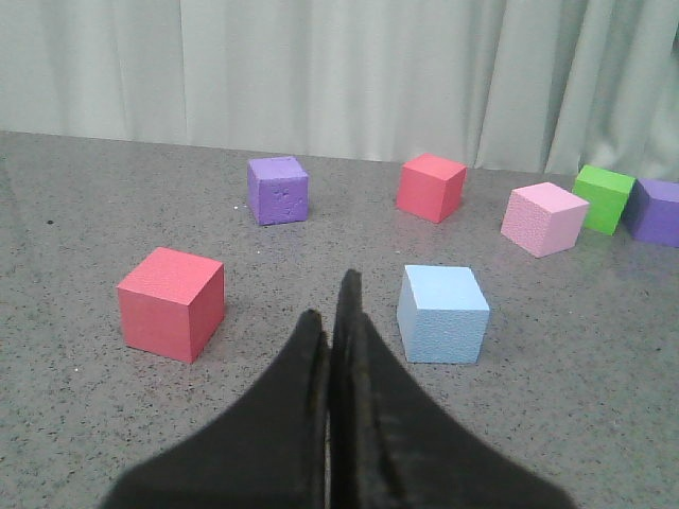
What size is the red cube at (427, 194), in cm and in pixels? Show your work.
Actual size: about 8.1 cm
Edge pixels: (421, 217), (439, 157)
Size in pixels = sqrt((439 - 421)^2 + (217 - 157)^2) = 63 px
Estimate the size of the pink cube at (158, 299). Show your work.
Actual size: about 9.3 cm
Edge pixels: (118, 289), (222, 317)
Size in pixels = sqrt((222 - 118)^2 + (317 - 289)^2) = 108 px
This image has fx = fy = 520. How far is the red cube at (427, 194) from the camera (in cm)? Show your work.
Distance from the camera = focal length * actual size / size in pixels = 520 * 8.1 / 63 = 66.9 cm
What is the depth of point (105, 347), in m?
0.430
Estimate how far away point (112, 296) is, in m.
0.485
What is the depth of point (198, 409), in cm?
38.3
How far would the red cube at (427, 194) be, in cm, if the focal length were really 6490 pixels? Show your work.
Distance from the camera = focal length * actual size / size in pixels = 6490 * 8.1 / 63 = 834.4 cm
